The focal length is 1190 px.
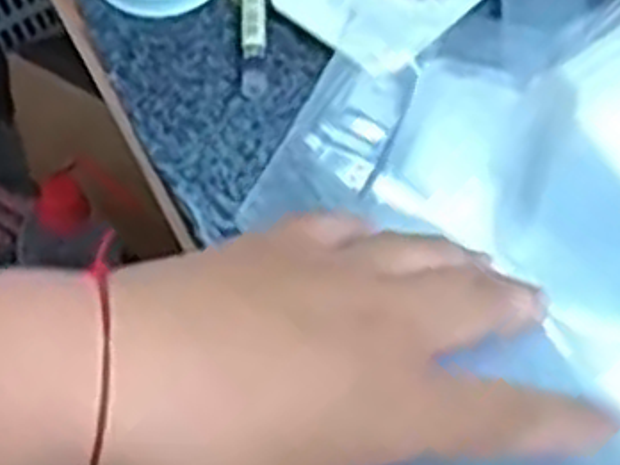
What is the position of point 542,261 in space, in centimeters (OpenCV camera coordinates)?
(8.1, 1.0, 43.9)

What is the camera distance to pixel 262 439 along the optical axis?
12.76 inches

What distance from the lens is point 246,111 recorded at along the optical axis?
468 millimetres

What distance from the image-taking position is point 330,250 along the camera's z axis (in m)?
0.382

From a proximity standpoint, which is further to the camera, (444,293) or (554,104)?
(554,104)

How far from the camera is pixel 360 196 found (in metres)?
0.457

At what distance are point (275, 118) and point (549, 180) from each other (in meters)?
0.105

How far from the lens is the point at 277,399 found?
0.327 m

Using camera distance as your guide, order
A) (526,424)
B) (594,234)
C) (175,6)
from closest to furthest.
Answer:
1. (526,424)
2. (594,234)
3. (175,6)

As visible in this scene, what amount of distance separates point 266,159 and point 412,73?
0.223 ft

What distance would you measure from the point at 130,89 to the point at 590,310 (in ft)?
0.623

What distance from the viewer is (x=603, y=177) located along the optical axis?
444mm

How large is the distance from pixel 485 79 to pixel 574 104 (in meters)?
0.034

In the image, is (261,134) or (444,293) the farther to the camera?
(261,134)

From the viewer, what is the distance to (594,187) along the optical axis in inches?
17.46

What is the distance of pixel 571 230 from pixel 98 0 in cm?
21.0

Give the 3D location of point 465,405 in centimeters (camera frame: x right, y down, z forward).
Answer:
(4.4, 5.0, 35.8)

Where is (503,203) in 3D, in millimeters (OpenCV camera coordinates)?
(70, -11, 447)

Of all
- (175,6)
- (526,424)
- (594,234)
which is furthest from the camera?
(175,6)

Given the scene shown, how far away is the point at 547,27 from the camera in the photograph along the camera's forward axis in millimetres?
497

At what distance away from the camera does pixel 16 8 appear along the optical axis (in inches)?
47.32

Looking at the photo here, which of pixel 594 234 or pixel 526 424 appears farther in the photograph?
pixel 594 234

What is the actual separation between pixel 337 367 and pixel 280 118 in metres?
0.155
